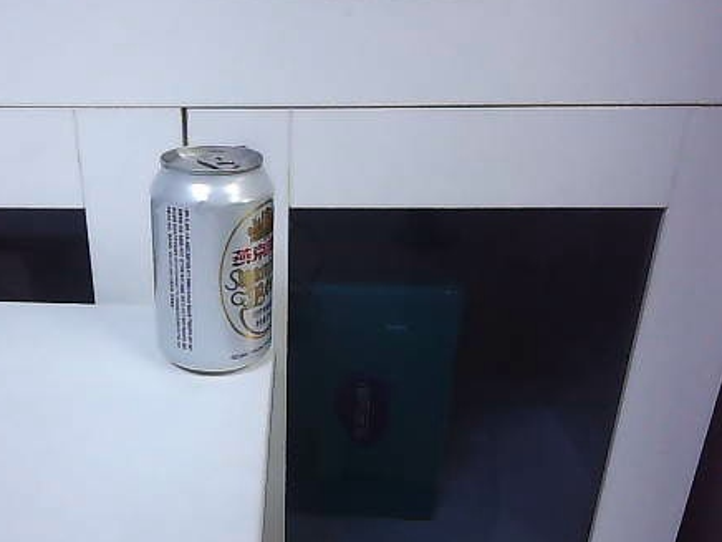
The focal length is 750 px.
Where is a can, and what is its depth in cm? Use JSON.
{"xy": [209, 194], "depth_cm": 36.7}
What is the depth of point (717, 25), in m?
0.463
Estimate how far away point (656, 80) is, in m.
0.478
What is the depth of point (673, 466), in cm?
59.8
